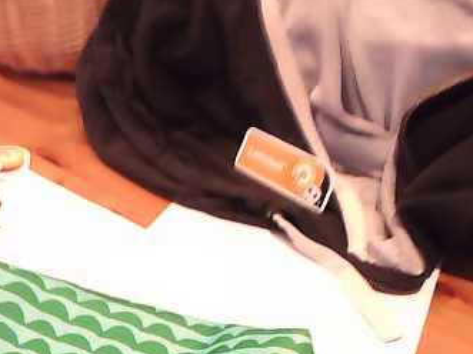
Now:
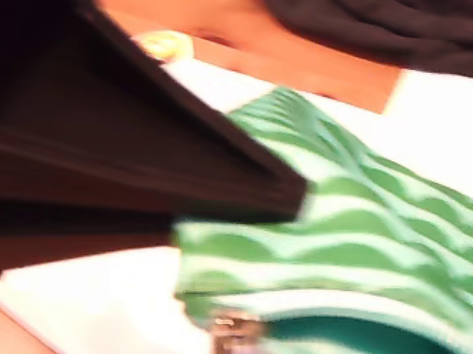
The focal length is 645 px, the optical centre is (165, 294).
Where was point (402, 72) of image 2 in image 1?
[168, 203]
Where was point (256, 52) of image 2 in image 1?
[75, 173]
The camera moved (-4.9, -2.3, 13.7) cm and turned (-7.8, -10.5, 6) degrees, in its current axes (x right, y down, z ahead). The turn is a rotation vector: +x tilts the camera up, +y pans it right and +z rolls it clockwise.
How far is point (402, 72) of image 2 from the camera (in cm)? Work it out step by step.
Same point in image 1: (168, 203)
Lens distortion: small
With the camera's turn undone = (168, 203) rotated by (7.8, 10.5, -6) degrees = (275, 103)
Disparity in x = 275 - 402 = -127 px
Pixels from centre = 275 - 165 = 110 px
Depth = (focal length * move right - pixels from centre * move ahead) / disparity = (645 * (-4.9) - 110 * 13.7) / (-127) = (-3160.5 - 1507) / (-127) = -4667.5 / (-127) = 36.8 cm
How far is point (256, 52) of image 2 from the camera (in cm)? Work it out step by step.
Same point in image 1: (75, 173)
Lens distortion: small
With the camera's turn undone = (75, 173) rotated by (7.8, 10.5, -6) degrees = (176, 85)
Disparity in x = 176 - 256 = -80 px
Pixels from centre = 176 - 165 = 11 px
Depth = (focal length * move right - pixels from centre * move ahead) / disparity = (645 * (-4.9) - 11 * 13.7) / (-80) = (-3160.5 - 150.7) / (-80) = -3311.2 / (-80) = 41.4 cm
